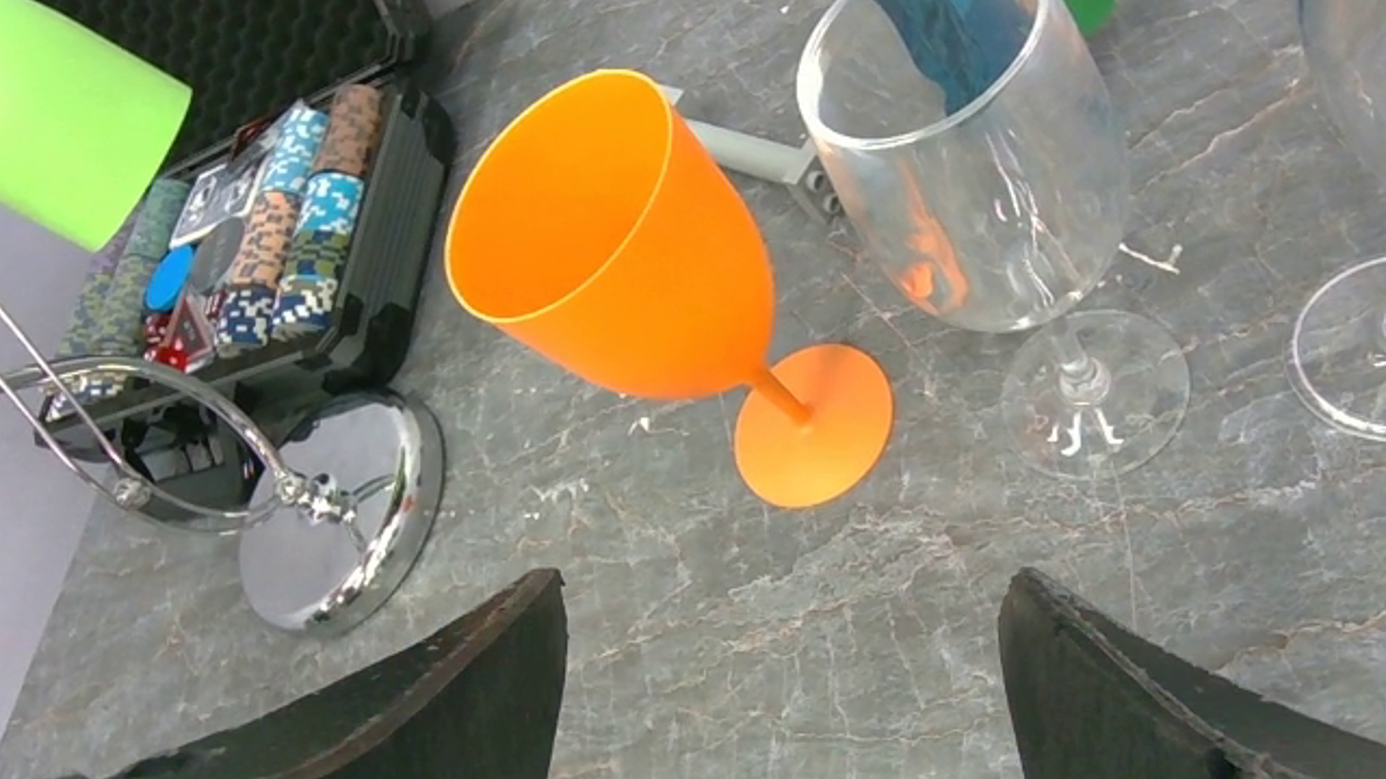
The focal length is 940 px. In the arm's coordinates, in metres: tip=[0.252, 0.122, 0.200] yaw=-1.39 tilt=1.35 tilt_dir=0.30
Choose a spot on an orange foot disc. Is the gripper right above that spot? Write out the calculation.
Orange foot disc: at (806, 461)
Going straight down, the gripper lands at: (1069, 753)
Offset right in the image ≈ -0.092 m
Offset up in the image ≈ 0.124 m
Image right, in the arm's axes = (cos(yaw), sin(yaw)) = (cos(-1.39), sin(-1.39)) = (0.180, -0.984)
Image up, in the arm's axes = (-sin(yaw), cos(yaw)) = (0.984, 0.180)
Move = offset right × image right + offset up × image up = -0.092 × (0.180, -0.984) + 0.124 × (0.984, 0.180) = (0.105, 0.113) m
Target = tip + move = (0.252, 0.122) + (0.105, 0.113) = (0.357, 0.235) m
Distance to move = √(0.105² + 0.113²) = 0.154 m
Lined up (within 0.02 m)? 0.154 ≥ 0.02, so no
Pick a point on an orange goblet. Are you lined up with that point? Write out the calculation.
Orange goblet: at (544, 245)
Going straight down, the gripper lands at: (1069, 753)
Offset right in the image ≈ -0.117 m
Offset up in the image ≈ 0.148 m
Image right, in the arm's axes = (cos(yaw), sin(yaw)) = (cos(-1.39), sin(-1.39)) = (0.180, -0.984)
Image up, in the arm's axes = (-sin(yaw), cos(yaw)) = (0.984, 0.180)
Move = offset right × image right + offset up × image up = -0.117 × (0.180, -0.984) + 0.148 × (0.984, 0.180) = (0.125, 0.142) m
Target = tip + move = (0.252, 0.122) + (0.125, 0.142) = (0.377, 0.264) m
Distance to move = √(0.125² + 0.142²) = 0.189 m
Lined up (within 0.02 m)? 0.189 ≥ 0.02, so no
